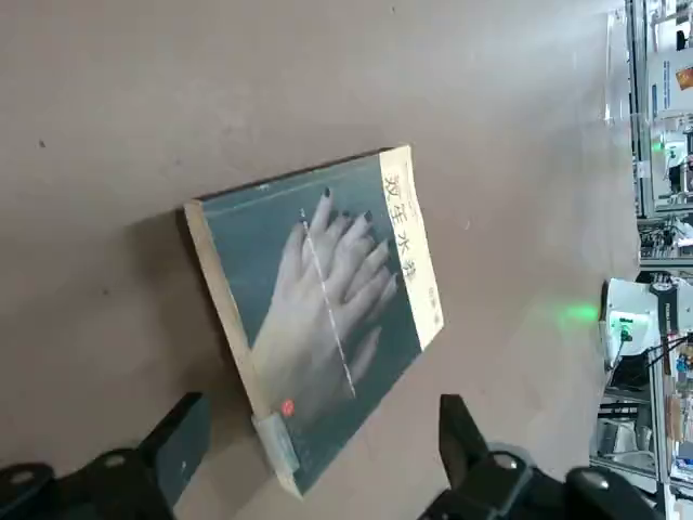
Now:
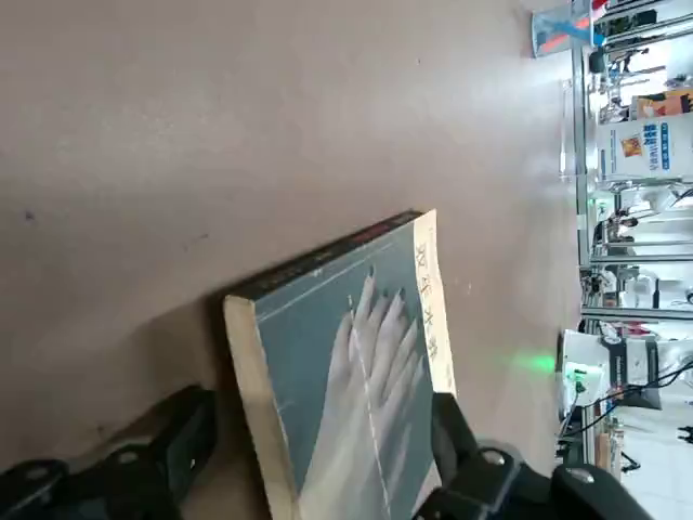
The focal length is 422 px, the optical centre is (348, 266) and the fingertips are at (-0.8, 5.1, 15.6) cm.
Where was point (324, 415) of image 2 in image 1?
[274, 297]
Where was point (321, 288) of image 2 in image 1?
[268, 200]
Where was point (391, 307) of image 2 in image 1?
[354, 225]
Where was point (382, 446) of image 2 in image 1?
[345, 338]
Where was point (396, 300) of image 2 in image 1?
[360, 221]
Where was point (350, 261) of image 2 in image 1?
[301, 182]
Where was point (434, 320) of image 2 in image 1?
[411, 244]
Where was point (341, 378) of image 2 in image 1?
[294, 274]
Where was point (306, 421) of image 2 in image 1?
[256, 298]
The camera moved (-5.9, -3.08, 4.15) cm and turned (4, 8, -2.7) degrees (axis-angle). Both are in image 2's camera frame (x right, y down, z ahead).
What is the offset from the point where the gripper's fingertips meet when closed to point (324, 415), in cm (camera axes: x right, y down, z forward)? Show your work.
Same point in image 1: (274, 297)
Lens distortion: small
With the camera's turn undone = (274, 297) rotated by (-4, -8, 2.7) degrees = (208, 323)
Disparity in x = 208 - 324 = -116 px
Pixels from centre = 208 - 348 = -140 px
Depth = (focal length × move right - pixels from centre × move ahead) / disparity = (422 × (-5.9) - (-140) × 4.15) / (-116) = (-2489.8 - (-581)) / (-116) = -1908.8 / (-116) = 16.5 cm
Right of the camera = (x - centre x) × depth / focal length = (324 - 348) × 16.5 / 422 = -0.9 cm
Down from the camera = (y - centre y) × depth / focal length = (415 - 266) × 16.5 / 422 = 5.8 cm
Offset = (right, down, depth) - fingertips = (-0.9, 5.8, 16.5) - (-0.8, 5.1, 15.6) = (-0.1, 0.7, 0.9) cm
Between the fingers? maybe
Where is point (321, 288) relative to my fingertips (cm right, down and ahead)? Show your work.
Same point in image 1: (268, 200)
Lens distortion: small
With the camera's turn undone = (268, 200) rotated by (-4, -8, 2.7) degrees = (209, 223)
Disparity in x = 209 - 321 = -112 px
Pixels from centre = 209 - 348 = -139 px
Depth = (focal length × move right - pixels from centre × move ahead) / disparity = (422 × (-5.9) - (-139) × 4.15) / (-112) = (-2489.8 - (-576.85)) / (-112) = -1912.95 / (-112) = 17.1 cm
Right of the camera = (x - centre x) × depth / focal length = (321 - 348) × 17.1 / 422 = -1.1 cm
Down from the camera = (y - centre y) × depth / focal length = (288 - 266) × 17.1 / 422 = 0.9 cm
Offset = (right, down, depth) - fingertips = (-1.1, 0.9, 17.1) - (-0.8, 5.1, 15.6) = (-0.3, -4.2, 1.5) cm
Between the fingers? no
